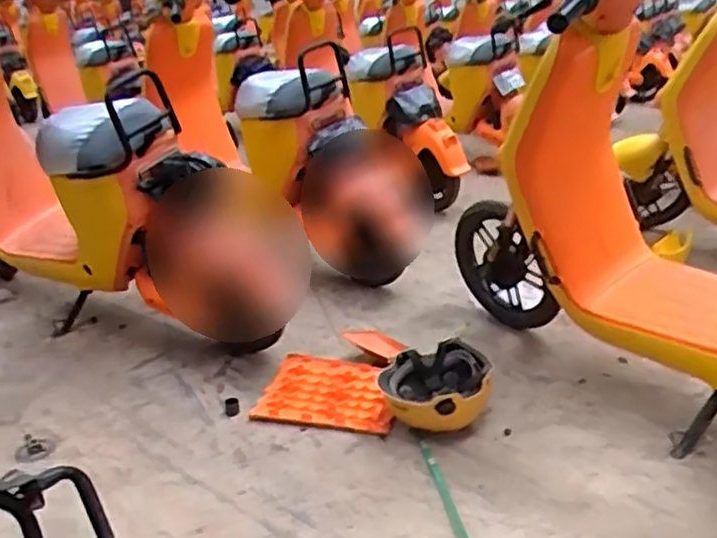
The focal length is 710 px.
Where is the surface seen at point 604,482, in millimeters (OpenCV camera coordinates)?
(490, 426, 1450)

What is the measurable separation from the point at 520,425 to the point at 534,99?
72.1 centimetres

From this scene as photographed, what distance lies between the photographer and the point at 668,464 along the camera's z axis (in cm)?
149.9

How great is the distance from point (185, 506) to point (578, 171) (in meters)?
1.104

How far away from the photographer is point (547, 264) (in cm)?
173.7

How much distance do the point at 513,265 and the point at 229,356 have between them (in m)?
0.816

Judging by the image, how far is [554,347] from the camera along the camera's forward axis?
194.3cm

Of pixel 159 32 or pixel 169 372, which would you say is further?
pixel 159 32

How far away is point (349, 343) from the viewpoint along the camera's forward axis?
1.983 metres

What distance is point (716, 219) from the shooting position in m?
2.489

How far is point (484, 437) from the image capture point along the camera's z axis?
5.179 ft

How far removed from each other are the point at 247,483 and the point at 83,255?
825mm

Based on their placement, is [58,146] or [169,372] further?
[169,372]

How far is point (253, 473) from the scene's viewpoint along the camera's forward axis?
144.9 cm

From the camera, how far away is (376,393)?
172.8cm

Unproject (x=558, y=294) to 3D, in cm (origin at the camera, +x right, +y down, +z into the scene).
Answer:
(48.7, 6.2, 176.8)

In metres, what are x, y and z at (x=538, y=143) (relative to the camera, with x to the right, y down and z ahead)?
(0.387, -0.271, 1.559)

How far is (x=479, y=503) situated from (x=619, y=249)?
0.721 metres

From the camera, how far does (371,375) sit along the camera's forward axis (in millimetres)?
1765

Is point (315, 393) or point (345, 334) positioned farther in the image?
point (345, 334)

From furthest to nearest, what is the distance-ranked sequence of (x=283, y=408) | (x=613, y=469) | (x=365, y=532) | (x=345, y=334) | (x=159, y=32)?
(x=159, y=32), (x=345, y=334), (x=283, y=408), (x=613, y=469), (x=365, y=532)

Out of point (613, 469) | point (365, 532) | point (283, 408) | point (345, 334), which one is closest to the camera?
point (365, 532)

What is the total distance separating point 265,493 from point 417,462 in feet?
1.059
